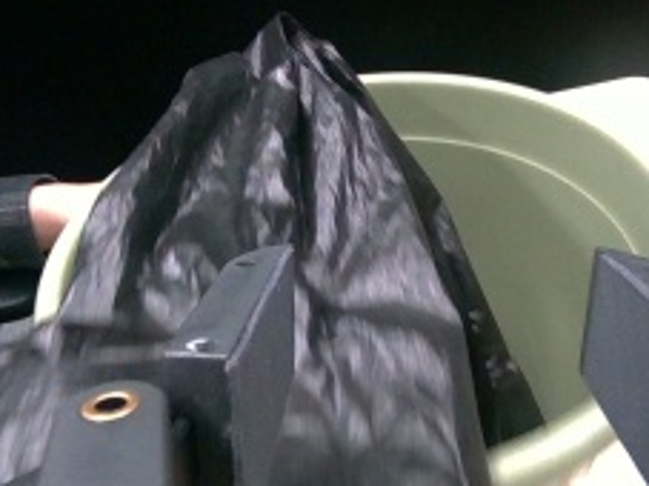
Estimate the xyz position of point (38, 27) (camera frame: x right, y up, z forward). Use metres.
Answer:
(-0.522, 0.398, 1.192)

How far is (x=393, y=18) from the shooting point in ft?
4.296

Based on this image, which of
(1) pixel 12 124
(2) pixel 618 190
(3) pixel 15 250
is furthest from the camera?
(1) pixel 12 124

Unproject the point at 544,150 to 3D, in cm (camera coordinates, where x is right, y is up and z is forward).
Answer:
(9.7, 4.1, 26.5)

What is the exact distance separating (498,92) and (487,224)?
0.226 feet

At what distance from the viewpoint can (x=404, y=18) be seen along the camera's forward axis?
4.310 feet

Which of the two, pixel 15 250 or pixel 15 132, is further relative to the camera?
pixel 15 132

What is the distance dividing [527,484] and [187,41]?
1250mm

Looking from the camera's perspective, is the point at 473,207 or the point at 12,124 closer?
the point at 473,207

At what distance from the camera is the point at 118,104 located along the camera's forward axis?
1.309m

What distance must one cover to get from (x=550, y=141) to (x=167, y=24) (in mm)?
1115

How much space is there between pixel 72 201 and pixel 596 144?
1.200 ft

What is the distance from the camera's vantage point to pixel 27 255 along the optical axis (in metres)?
0.477

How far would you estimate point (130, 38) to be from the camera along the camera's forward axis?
1235 millimetres

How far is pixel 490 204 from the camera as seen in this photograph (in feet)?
0.991

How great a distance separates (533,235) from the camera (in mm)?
289

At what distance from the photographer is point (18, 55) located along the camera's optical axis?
4.000 feet
